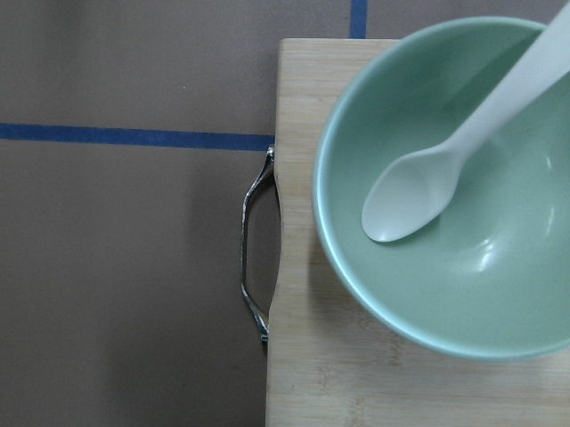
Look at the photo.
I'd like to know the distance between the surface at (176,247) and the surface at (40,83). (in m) 0.136 m
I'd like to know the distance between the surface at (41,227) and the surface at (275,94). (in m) 0.168 m
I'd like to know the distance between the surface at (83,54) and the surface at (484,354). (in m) 0.275 m
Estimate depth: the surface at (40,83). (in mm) 260 mm
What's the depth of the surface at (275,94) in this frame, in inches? 10.0 in
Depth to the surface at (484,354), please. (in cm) 15.8 cm
